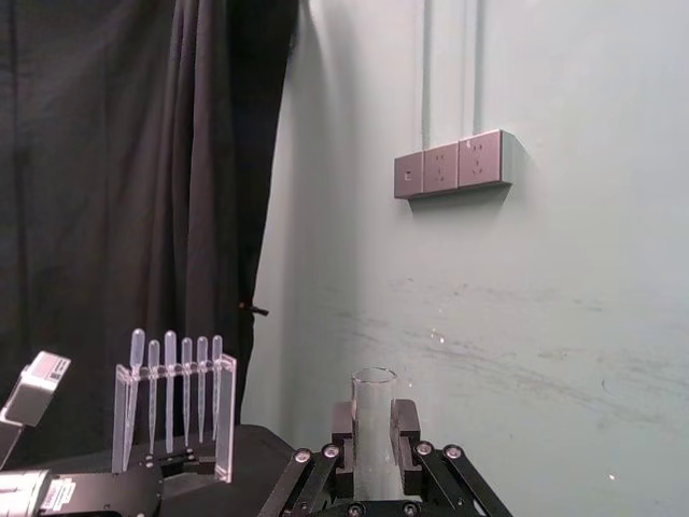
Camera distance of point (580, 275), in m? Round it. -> 0.64 metres
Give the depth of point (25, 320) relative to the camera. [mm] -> 1085 millimetres
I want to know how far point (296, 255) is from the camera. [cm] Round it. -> 136 centimetres
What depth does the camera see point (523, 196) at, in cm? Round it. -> 72 centimetres
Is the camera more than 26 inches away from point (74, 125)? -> yes
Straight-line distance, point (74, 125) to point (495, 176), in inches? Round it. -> 42 inches
